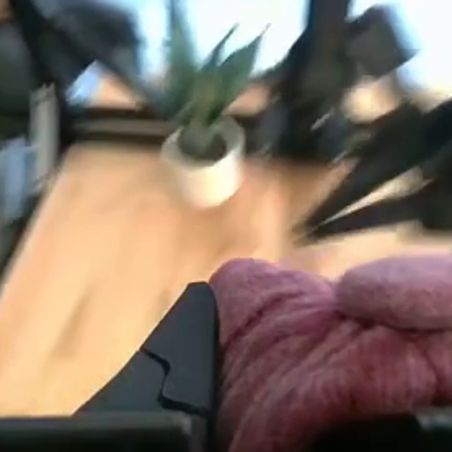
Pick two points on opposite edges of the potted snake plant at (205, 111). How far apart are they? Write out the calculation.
True size ≈ 22.0 cm
Edges: (195, 206), (213, 47)
Size in pixels = √((213 − 195)² + (206 − 47)²) = 160 px
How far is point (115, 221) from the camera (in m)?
0.758
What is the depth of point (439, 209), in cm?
27.5
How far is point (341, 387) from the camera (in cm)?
6.4
